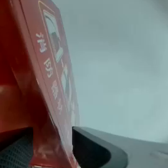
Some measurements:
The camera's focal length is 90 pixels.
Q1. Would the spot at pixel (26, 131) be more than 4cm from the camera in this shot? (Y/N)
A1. Y

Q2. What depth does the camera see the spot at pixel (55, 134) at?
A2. roughly 10.2cm

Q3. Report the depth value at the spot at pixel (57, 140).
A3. roughly 10.5cm

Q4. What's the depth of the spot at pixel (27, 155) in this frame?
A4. roughly 8.9cm

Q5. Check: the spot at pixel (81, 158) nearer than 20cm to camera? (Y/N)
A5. Y

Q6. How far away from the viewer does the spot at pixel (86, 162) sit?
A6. roughly 9.2cm

